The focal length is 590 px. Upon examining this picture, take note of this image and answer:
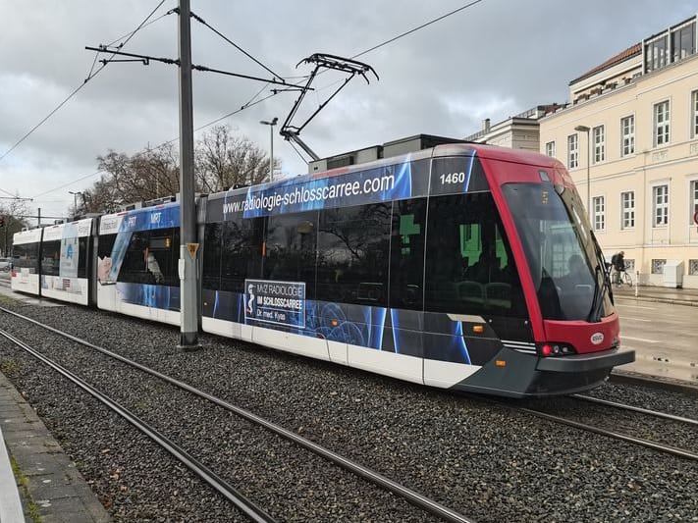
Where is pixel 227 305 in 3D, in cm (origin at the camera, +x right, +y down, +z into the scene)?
(-236, 86, 1137)

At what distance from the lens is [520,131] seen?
47762 millimetres

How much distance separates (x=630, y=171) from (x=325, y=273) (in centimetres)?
3014

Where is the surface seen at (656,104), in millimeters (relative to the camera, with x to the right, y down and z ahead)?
(16496, -8435, 31609)

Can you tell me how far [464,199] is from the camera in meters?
6.87

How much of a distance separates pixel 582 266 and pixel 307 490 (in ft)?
13.3

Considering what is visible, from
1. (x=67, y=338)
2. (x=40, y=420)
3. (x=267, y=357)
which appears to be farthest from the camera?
(x=67, y=338)

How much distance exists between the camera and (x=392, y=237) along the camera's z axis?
304 inches

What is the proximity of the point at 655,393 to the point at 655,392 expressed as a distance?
0.42ft

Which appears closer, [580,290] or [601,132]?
[580,290]

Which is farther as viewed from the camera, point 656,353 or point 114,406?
point 656,353

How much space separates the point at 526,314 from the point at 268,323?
197 inches

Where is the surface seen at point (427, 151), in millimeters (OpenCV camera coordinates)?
(989, -1385, 7390)

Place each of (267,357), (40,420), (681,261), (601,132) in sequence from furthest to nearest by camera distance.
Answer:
1. (601,132)
2. (681,261)
3. (267,357)
4. (40,420)

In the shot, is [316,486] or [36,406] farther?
[36,406]

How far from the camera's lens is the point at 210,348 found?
11.4 meters

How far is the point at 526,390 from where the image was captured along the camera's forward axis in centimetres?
626

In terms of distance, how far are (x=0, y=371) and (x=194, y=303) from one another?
3.46 m

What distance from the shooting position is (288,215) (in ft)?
31.9

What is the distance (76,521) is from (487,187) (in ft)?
16.7

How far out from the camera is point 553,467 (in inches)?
200

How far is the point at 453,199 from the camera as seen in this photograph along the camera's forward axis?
700 cm

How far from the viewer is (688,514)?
4.18m
